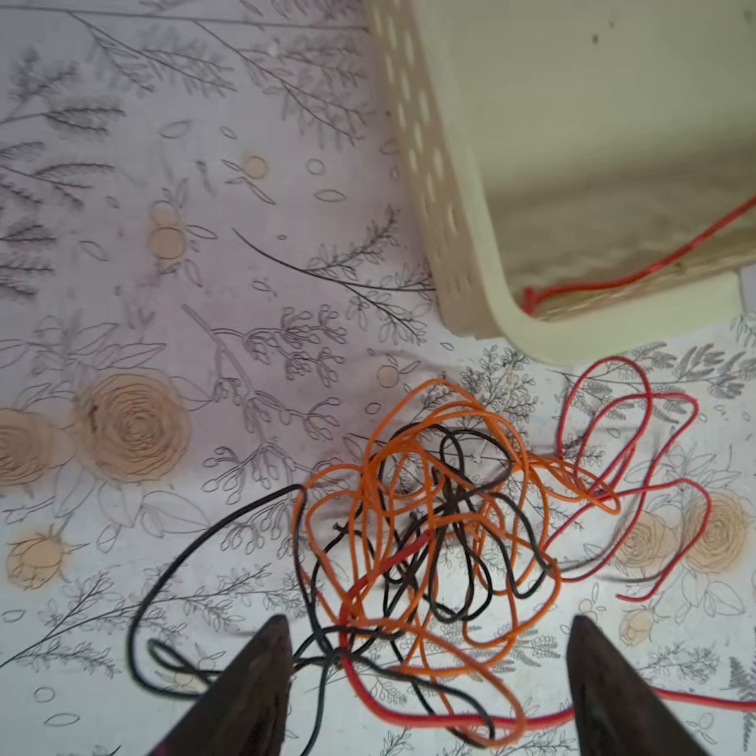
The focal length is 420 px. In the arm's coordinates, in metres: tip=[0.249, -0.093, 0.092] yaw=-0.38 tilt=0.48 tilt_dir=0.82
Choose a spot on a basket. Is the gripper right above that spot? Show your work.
Basket: at (589, 124)
Spot straight below the gripper: (391, 527)
Error right in the picture ≈ 0.087 m
Error up in the picture ≈ 0.157 m
Picture right, in the arm's axes = (cos(yaw), sin(yaw)) = (cos(-0.38), sin(-0.38)) = (0.929, -0.371)
Picture up, in the arm's axes = (-sin(yaw), cos(yaw)) = (0.371, 0.929)
Move = error right × picture right + error up × picture up = 0.087 × (0.929, -0.371) + 0.157 × (0.371, 0.929) = (0.139, 0.114) m
Target = tip + move = (0.249, -0.093) + (0.139, 0.114) = (0.388, 0.021) m
Length of the move = √(0.139² + 0.114²) = 0.180 m
Lined up (within 0.02 m)? 0.180 ≥ 0.02, so no
